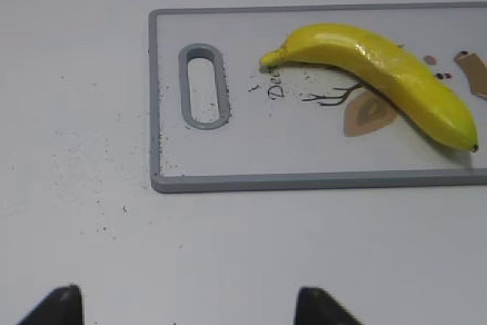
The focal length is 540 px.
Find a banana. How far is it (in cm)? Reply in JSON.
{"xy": [355, 49], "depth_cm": 46.2}
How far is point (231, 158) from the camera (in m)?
0.431
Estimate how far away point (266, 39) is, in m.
0.522
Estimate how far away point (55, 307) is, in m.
0.104
